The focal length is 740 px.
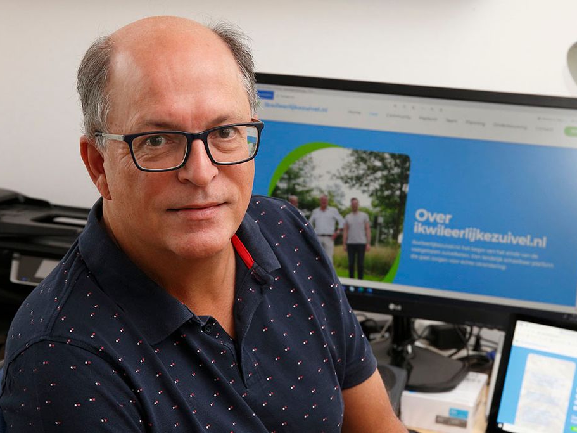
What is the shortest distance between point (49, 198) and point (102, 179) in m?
1.05

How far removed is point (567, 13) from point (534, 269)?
60cm

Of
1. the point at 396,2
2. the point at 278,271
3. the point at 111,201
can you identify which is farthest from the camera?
the point at 396,2

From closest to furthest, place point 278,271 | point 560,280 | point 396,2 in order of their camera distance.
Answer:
point 278,271, point 560,280, point 396,2

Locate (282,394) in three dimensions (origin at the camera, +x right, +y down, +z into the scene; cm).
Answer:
(-1, 24, 100)

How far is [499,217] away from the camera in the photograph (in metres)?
1.41

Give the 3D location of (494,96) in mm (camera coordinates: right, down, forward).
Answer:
(390, -227, 1404)

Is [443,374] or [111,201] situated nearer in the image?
[111,201]

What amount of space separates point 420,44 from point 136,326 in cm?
107

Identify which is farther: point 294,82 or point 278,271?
point 294,82

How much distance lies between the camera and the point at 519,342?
4.32ft

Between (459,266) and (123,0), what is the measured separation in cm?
102

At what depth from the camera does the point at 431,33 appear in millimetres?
1680

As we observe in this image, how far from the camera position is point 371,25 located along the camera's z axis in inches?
67.1

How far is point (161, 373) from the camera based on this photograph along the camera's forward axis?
87 centimetres

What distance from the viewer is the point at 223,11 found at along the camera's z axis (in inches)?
69.4

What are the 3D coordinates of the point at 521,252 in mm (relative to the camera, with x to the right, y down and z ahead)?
(439, 67, 1402)

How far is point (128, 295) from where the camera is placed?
909 mm

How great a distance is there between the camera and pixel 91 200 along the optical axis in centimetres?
187

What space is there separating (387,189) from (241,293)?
53cm

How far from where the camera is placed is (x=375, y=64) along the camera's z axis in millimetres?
1720

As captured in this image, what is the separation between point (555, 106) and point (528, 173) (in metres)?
0.13

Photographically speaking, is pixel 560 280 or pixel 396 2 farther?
pixel 396 2
